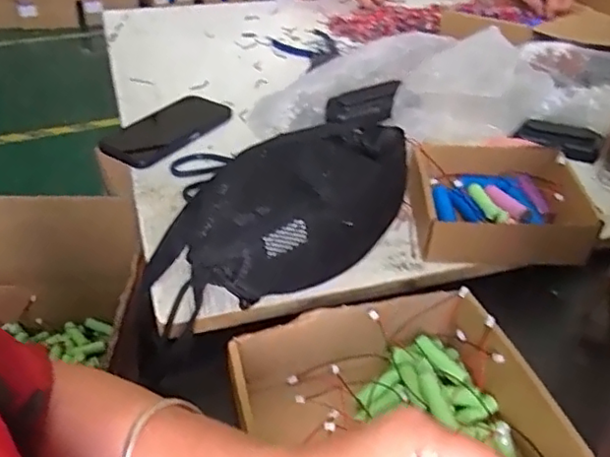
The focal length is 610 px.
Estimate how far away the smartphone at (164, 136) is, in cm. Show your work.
Edge pixels: (112, 158), (222, 104)
Real span across the line of sight ≈ 15.1 cm
Apparent span = sqrt((222 - 112)^2 + (158 - 104)^2) = 123 px
Distance from the camera = focal length * real span / apparent span = 610 * 15.1 / 123 = 74.9 cm
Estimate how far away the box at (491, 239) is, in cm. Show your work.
Edge pixels: (409, 203), (596, 208)
Real span across the line of sight ≈ 18.7 cm
Apparent span = sqrt((596 - 409)^2 + (208 - 203)^2) = 187 px
Distance from the camera = focal length * real span / apparent span = 610 * 18.7 / 187 = 61.0 cm
